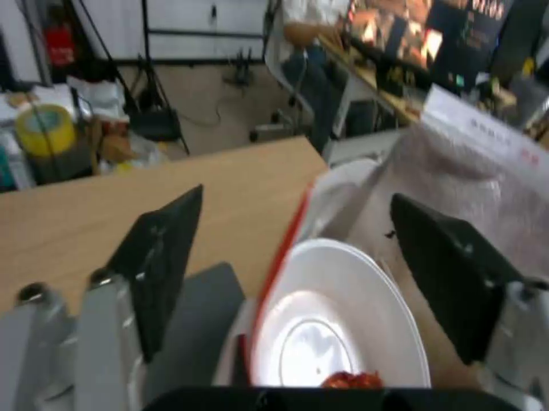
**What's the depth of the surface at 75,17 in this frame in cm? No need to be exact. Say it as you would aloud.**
Two hundred six centimetres.

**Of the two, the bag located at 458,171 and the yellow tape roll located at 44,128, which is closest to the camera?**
The bag.

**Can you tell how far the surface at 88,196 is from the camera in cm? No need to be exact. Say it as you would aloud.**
Fifty-five centimetres.

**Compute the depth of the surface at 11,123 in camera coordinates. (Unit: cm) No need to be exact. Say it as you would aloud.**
Seventy-six centimetres.

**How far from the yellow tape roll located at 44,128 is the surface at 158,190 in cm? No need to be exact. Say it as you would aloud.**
Forty-three centimetres.

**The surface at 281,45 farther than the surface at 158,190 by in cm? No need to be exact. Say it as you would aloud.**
One hundred twenty-six centimetres.

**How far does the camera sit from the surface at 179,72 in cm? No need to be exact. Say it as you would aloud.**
Two hundred sixty-eight centimetres.

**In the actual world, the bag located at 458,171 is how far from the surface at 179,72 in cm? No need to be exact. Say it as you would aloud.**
Two hundred seventy-eight centimetres.

